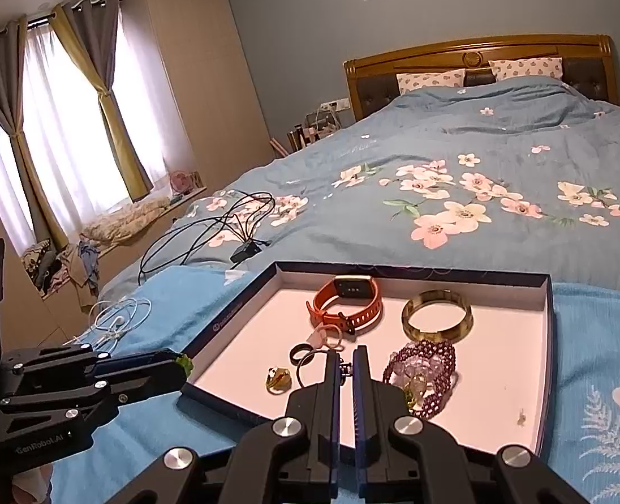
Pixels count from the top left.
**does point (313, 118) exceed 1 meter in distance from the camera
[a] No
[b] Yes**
b

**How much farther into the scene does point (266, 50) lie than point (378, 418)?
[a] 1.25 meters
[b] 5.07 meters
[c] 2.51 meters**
c

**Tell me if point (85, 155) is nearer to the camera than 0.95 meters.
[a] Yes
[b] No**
b

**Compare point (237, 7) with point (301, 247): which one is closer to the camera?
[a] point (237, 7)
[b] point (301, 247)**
b

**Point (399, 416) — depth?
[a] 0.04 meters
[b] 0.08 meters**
b

